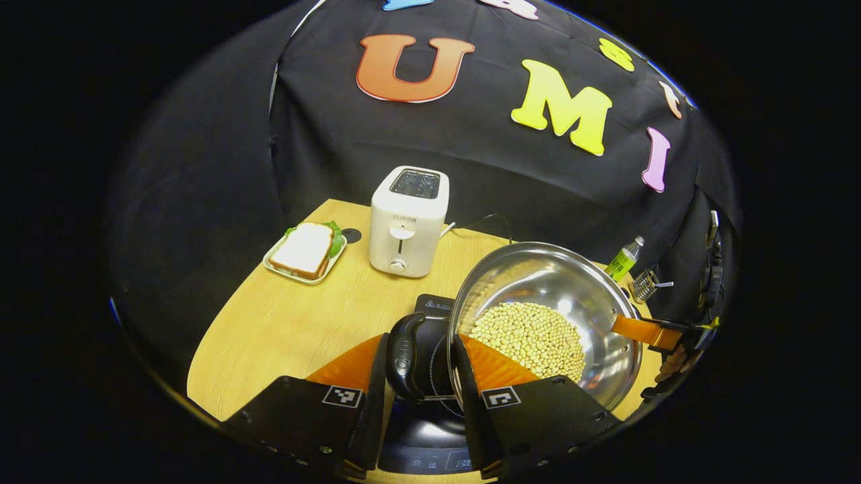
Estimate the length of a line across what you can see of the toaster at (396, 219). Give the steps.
True span ≈ 11.0 cm
Edge pixels: (370, 214), (443, 228)
Span in pixels = √((443 − 370)² + (228 − 214)²) = 74 px
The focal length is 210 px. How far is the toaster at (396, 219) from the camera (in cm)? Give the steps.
Distance from the camera = focal length × true span ÷ span in pixels = 210 × 11.0 ÷ 74 = 31.2 cm
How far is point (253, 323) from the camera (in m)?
0.227
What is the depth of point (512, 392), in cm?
6.3
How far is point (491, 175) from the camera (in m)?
0.541
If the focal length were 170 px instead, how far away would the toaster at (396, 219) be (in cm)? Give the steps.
Distance from the camera = focal length × true span ÷ span in pixels = 170 × 11.0 ÷ 74 = 25.3 cm
